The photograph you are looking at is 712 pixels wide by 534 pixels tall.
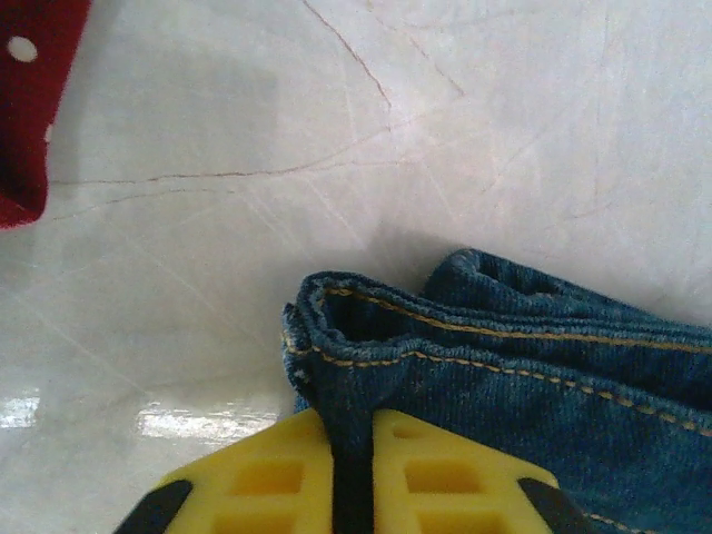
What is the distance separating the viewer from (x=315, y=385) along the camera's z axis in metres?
0.082

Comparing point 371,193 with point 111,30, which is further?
point 371,193

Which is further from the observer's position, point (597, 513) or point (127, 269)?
point (597, 513)

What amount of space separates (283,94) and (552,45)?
62 mm

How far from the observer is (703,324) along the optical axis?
144 millimetres

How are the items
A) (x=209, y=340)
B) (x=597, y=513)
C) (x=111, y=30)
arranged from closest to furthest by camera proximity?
1. (x=111, y=30)
2. (x=209, y=340)
3. (x=597, y=513)

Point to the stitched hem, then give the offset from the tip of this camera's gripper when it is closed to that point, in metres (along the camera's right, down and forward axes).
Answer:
(358, 354), offset (0.001, -0.019, -0.012)

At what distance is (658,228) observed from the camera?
0.406ft

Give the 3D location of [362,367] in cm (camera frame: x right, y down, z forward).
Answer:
(0.2, 1.8, 8.1)

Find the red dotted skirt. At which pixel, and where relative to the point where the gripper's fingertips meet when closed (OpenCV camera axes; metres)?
(25, 100), offset (-0.050, -0.061, -0.027)

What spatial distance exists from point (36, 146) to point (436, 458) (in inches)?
3.18

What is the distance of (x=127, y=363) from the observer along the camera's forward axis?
8.8 cm

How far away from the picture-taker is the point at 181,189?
0.268 feet

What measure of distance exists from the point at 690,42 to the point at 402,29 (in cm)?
7.8

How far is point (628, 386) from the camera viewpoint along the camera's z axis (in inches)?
4.34

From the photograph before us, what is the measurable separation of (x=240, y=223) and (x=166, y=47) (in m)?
0.033

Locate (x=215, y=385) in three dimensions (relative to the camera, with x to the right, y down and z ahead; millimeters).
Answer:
(-30, 26, 96)

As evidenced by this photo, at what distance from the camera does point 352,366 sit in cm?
8.0

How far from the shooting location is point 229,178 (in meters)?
0.084
